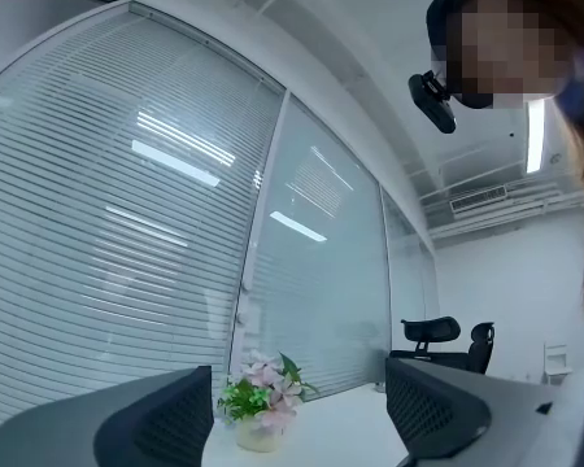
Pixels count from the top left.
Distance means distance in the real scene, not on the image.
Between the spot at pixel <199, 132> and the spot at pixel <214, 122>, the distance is 0.100 m.
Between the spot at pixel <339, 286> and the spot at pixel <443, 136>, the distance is 2.683 m.
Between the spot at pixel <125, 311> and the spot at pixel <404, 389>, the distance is 0.523 m.
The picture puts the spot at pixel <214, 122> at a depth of 0.699 m.
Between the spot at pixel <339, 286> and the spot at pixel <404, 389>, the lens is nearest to the spot at pixel <404, 389>.
